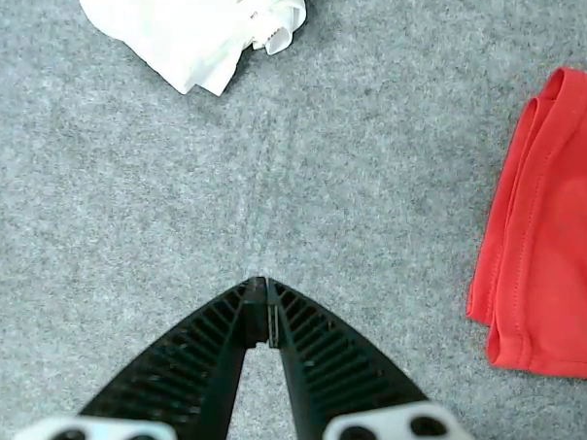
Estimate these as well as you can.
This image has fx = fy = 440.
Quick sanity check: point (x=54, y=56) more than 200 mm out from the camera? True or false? true
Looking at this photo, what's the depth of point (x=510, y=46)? 23.9 cm
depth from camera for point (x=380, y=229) 24.9 cm
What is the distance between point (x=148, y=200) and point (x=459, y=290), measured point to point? 18.4 cm
